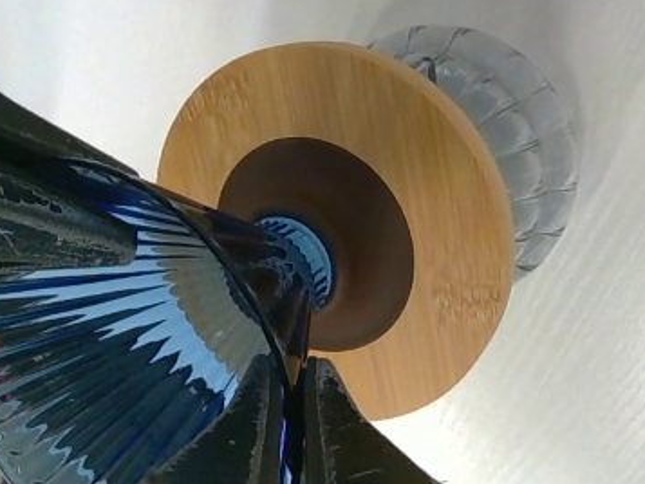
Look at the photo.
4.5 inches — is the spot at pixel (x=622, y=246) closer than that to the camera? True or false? false
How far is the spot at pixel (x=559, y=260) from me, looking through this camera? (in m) roughly 0.290 metres
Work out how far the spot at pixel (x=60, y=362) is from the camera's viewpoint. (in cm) roughly 18.2 centimetres
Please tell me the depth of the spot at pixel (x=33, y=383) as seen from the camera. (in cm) roughly 17.6 centimetres
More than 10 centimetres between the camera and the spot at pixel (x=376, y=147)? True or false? true
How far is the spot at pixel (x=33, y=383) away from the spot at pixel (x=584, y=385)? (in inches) roughly 8.8 inches
